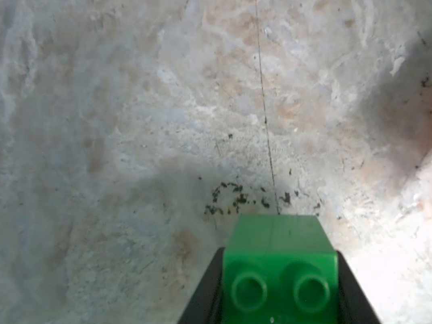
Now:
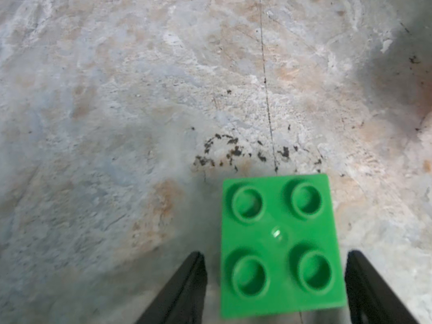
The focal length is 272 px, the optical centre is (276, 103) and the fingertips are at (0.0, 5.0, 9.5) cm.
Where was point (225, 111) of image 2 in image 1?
[228, 157]
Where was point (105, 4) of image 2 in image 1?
[89, 34]
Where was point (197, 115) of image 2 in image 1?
[202, 164]
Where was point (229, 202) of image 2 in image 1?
[229, 290]
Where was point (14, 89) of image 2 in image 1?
[29, 146]
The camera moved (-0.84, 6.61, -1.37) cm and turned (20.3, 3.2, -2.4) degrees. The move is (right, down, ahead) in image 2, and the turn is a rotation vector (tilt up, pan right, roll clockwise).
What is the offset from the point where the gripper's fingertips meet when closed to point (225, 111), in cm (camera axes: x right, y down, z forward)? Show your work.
Match in image 1: (228, 157)
Lens distortion: small
Without the rotation = (228, 157) rotated by (-20.3, -3.2, 2.4) degrees = (199, 268)
Shift in y = 268 - 111 = 157 px
Pixels from centre = 268 - 103 = 165 px
Depth = (focal length * move down - pixels from centre * move ahead) / shift = (272 * 6.61 - 165 * (-1.37)) / 157 = (1797.92 - (-226.05)) / 157 = 2023.97 / 157 = 12.9 cm
Right of the camera = (x - centre x) * depth / focal length = (225 - 276) * 12.9 / 272 = -2.4 cm
Down from the camera = (y - centre y) * depth / focal length = (111 - 103) * 12.9 / 272 = 0.4 cm
From the fingertips = (right, down, depth) - fingertips = (-2.4, 0.4, 12.9) - (0.0, 5.0, 9.5) = (-2.4, -4.6, 3.4) cm
Would closing now pinch that exact spot? no
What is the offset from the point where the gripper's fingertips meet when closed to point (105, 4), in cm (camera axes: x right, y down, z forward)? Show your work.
Match in image 1: (89, 34)
Lens distortion: small
Without the rotation = (89, 34) rotated by (-20.3, -3.2, 2.4) degrees = (73, 123)
Shift in y = 123 - 4 = 119 px
Pixels from centre = 123 - 103 = 20 px
Depth = (focal length * move down - pixels from centre * move ahead) / shift = (272 * 6.61 - 20 * (-1.37)) / 119 = (1797.92 - (-27.4)) / 119 = 1825.32 / 119 = 15.3 cm
Right of the camera ~ -9.6 cm
Down from the camera ~ -5.3 cm
From the fingertips = (right, down, depth) - fingertips = (-9.6, -5.3, 15.3) - (0.0, 5.0, 9.5) = (-9.6, -10.3, 5.8) cm
Would closing now pinch that exact spot? no
